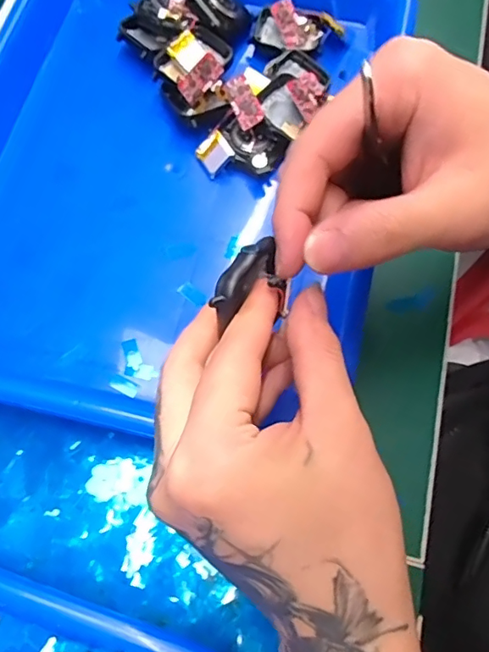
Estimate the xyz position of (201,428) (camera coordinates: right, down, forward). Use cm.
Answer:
(-1.3, 3.0, 14.3)

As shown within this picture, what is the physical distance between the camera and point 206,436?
0.14m

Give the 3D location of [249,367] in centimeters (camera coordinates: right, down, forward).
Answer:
(0.1, 1.4, 16.2)

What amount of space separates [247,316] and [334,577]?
0.09m

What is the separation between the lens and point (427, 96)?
18.1cm

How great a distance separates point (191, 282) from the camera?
285mm

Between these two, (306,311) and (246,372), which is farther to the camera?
(306,311)

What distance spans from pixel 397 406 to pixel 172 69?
0.812ft

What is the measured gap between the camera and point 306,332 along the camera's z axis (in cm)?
18.2

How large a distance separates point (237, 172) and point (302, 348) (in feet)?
0.58

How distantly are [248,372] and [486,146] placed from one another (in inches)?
4.50

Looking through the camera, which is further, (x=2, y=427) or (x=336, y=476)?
(x=2, y=427)

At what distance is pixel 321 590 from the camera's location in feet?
0.47

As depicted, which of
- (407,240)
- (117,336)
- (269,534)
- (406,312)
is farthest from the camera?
(406,312)

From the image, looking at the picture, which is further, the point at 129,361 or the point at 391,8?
the point at 391,8

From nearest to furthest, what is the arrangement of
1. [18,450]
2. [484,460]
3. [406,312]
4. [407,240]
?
1. [407,240]
2. [18,450]
3. [406,312]
4. [484,460]

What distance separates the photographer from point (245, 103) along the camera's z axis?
311mm

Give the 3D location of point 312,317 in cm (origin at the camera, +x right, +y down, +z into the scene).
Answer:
(2.4, -0.2, 18.5)

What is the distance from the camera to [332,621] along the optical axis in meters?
0.14

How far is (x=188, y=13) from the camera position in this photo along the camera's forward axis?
0.34 m

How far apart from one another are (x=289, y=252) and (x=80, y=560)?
174 mm

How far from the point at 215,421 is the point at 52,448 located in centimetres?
14.3

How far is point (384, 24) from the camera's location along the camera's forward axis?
0.37 metres
